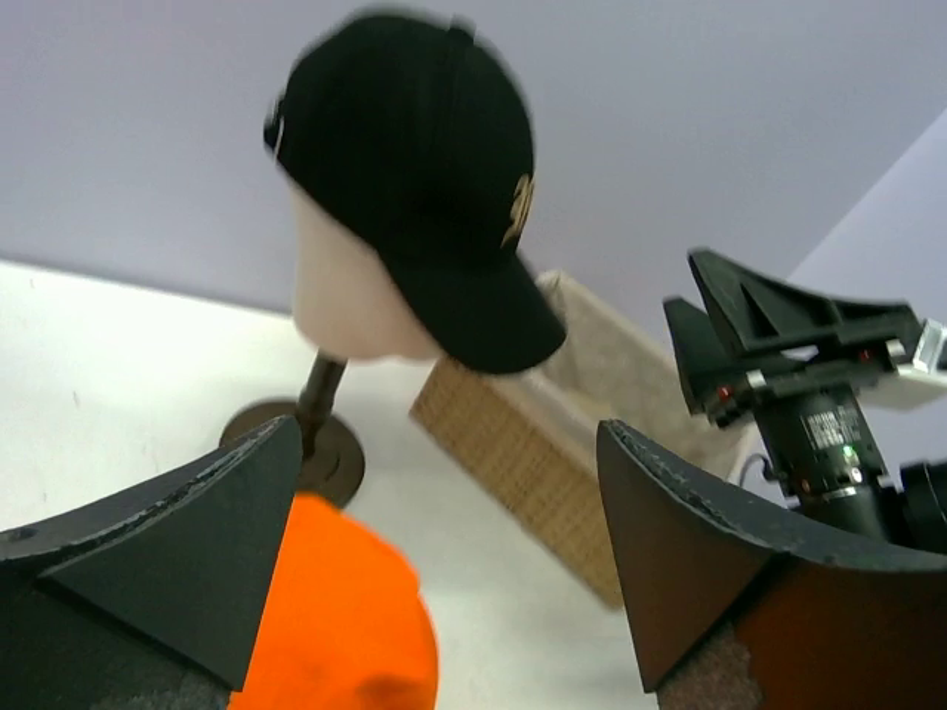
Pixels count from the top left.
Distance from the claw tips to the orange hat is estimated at 18.0 cm.
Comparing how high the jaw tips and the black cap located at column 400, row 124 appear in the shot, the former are lower.
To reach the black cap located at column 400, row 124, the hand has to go left.
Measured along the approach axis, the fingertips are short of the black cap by 23.3 cm.
